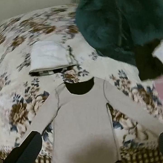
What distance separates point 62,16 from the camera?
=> Looks like 43.7 in.
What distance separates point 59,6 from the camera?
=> Looks like 49.8 in.
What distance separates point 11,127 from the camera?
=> Looks like 22.9 in.
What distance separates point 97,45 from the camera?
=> Looks like 31.1 in.
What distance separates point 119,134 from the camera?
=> Looks like 19.6 in.
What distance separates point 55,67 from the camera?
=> Looks like 29.2 in.
